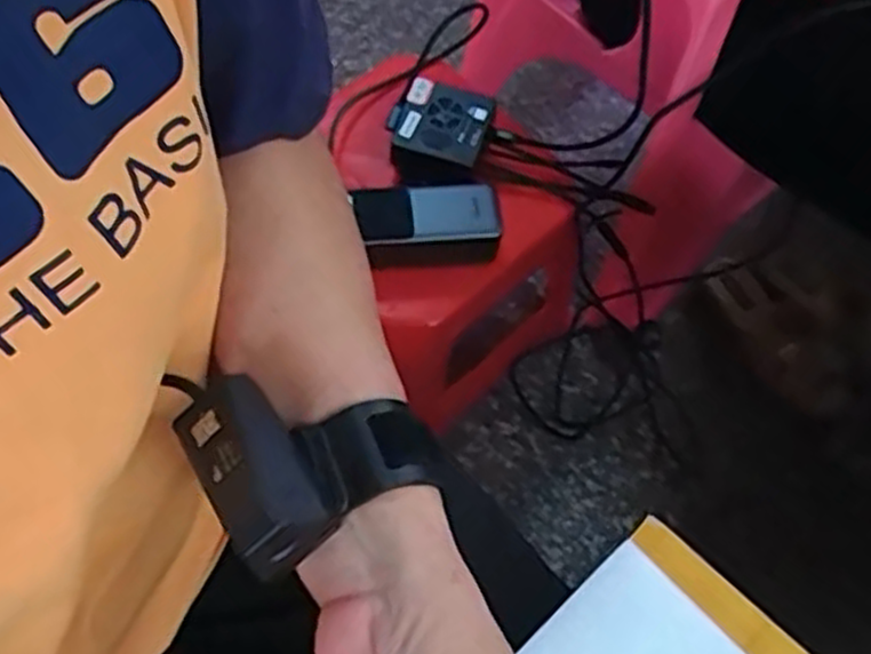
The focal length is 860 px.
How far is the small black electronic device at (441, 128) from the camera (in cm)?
81.8
